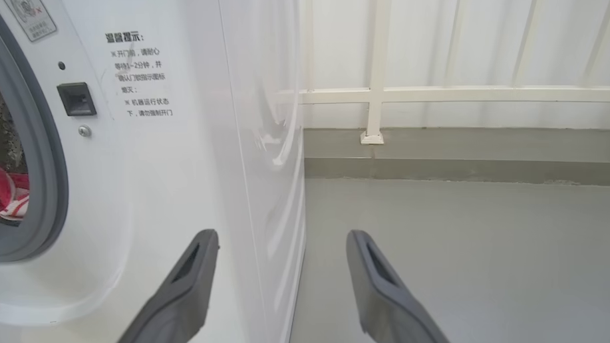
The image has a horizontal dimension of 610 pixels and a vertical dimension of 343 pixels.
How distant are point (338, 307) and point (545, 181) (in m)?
0.81

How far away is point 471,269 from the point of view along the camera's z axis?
0.73 metres

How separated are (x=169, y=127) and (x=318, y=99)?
3.295ft

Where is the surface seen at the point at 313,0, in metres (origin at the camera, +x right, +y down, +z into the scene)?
(0.022, -0.524, 1.084)

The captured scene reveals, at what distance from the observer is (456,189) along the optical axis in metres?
1.04

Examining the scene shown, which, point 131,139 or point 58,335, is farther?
point 58,335

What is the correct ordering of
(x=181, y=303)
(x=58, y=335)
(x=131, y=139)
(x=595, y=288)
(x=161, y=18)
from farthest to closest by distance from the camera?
(x=595, y=288)
(x=58, y=335)
(x=131, y=139)
(x=161, y=18)
(x=181, y=303)

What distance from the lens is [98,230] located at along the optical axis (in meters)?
0.27

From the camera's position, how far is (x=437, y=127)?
1292mm

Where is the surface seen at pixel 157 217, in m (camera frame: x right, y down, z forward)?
(-0.110, 0.033, 0.231)

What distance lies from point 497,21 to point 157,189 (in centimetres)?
117.5

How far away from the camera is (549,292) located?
665 millimetres

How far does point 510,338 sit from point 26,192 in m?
0.76

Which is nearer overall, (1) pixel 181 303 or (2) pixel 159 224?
(1) pixel 181 303

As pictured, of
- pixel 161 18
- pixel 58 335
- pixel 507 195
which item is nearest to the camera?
pixel 161 18

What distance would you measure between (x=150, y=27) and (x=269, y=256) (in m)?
0.27

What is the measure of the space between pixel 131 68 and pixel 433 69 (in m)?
1.12

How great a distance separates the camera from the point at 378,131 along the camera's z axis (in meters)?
1.18

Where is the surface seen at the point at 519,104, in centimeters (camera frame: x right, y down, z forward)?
(73.8, -22.8, 122.5)

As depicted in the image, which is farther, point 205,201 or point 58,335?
point 58,335

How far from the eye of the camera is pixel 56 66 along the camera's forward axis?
209 mm

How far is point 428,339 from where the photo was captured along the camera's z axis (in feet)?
0.23

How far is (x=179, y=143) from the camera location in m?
0.20
